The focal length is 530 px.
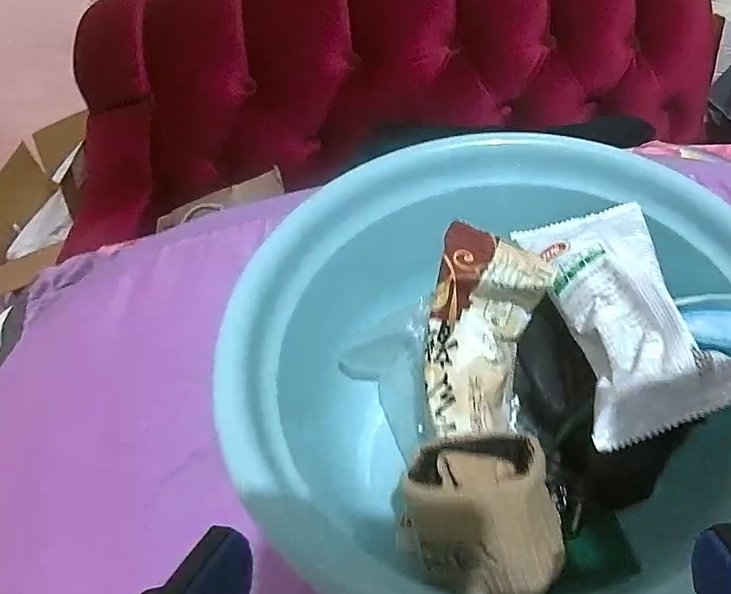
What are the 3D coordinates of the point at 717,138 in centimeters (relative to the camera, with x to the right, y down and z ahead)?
(84.9, -43.6, 108.3)

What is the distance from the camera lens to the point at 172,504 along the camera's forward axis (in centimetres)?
26.7

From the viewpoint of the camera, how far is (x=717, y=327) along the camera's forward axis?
199mm

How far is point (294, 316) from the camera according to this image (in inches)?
9.94

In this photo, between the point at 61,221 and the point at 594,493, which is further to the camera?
the point at 61,221

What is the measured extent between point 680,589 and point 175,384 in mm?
296

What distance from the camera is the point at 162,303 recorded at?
14.62 inches

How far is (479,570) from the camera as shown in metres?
0.171

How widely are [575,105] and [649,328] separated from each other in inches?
34.03

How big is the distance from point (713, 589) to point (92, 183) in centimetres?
101.8

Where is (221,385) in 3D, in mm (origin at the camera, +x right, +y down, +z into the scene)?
(-57, 33, 203)

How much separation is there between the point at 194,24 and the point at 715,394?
95.9 cm

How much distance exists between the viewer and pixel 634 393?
0.587 feet

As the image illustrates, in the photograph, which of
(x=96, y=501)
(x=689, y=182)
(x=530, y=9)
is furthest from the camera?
(x=530, y=9)

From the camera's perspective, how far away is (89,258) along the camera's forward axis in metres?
0.406

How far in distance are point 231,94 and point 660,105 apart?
82.1 centimetres

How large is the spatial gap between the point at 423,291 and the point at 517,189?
0.080 meters

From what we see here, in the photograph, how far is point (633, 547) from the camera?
20.1 cm

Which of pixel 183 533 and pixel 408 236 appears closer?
pixel 183 533

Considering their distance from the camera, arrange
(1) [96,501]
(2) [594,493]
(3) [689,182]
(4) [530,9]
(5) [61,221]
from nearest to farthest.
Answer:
(2) [594,493]
(3) [689,182]
(1) [96,501]
(4) [530,9]
(5) [61,221]

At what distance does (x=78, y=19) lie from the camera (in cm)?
89.6

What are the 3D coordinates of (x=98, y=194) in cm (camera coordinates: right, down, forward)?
(-48.3, -19.4, 86.3)

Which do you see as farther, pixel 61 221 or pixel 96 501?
pixel 61 221
